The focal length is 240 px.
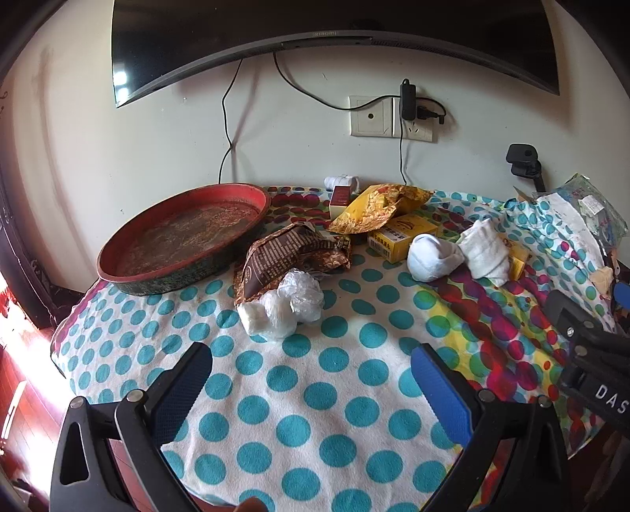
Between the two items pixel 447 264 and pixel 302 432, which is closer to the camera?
pixel 302 432

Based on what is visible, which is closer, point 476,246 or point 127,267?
point 476,246

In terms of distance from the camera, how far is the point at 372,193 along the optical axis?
1.019 ft

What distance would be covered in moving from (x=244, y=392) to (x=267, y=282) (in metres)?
0.100

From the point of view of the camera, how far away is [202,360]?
97 millimetres

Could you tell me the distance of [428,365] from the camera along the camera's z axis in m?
0.088

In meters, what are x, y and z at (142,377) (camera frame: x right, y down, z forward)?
(-0.161, 0.101, 0.173)

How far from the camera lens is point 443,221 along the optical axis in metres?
0.364

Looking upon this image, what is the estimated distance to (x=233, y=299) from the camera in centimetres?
25.2

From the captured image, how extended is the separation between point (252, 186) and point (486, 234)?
39.7 cm

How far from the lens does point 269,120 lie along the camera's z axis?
43.1 cm

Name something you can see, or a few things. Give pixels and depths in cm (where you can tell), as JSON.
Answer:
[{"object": "brown wrapper", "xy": [284, 252], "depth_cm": 22.5}, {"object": "folded white cloth", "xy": [484, 247], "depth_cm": 22.1}, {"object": "wooden floor", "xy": [15, 394]}, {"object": "round red tray", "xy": [117, 259], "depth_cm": 34.3}, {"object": "wall socket", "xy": [387, 117], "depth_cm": 38.8}, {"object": "balled white sock", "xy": [428, 258], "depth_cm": 22.7}]

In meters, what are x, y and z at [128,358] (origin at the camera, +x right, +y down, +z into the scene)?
(-0.192, 0.091, 0.189)

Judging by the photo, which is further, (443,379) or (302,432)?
(302,432)

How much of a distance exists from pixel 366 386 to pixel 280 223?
0.285 metres

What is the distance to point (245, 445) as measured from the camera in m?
0.134

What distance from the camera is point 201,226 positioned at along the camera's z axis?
0.411m

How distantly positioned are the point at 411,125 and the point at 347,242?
1.006 feet
